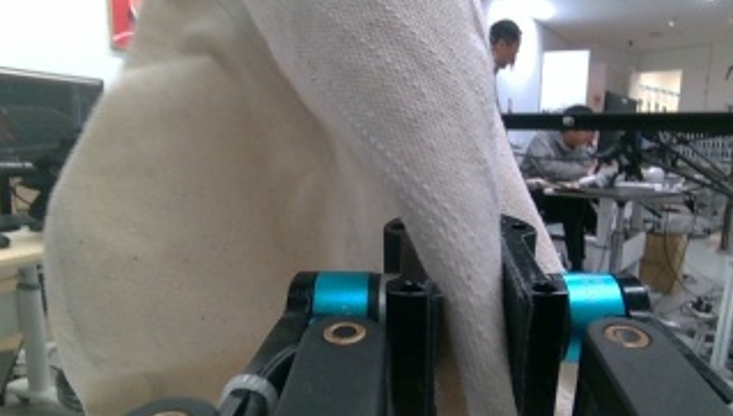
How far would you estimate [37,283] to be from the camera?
170.0cm

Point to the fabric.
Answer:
[265, 189]

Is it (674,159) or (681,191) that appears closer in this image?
(681,191)

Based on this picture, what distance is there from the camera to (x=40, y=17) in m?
2.733

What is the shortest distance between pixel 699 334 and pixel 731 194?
3.370 feet

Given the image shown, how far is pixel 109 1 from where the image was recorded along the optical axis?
3000 mm

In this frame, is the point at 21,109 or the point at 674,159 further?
the point at 674,159

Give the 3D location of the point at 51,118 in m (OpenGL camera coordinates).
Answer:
(-1.013, 0.287, -1.709)

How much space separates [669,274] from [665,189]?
1.860 metres

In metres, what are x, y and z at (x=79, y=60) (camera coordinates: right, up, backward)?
(-1.560, 0.799, -2.890)

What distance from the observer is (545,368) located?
0.080 m

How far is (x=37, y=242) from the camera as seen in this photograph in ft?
4.692

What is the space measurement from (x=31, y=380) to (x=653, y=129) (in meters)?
2.048

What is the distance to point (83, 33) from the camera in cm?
290.9

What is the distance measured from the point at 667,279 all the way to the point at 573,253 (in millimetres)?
688

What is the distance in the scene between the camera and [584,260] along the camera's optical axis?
3.159 metres

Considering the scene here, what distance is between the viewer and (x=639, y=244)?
2.993 meters
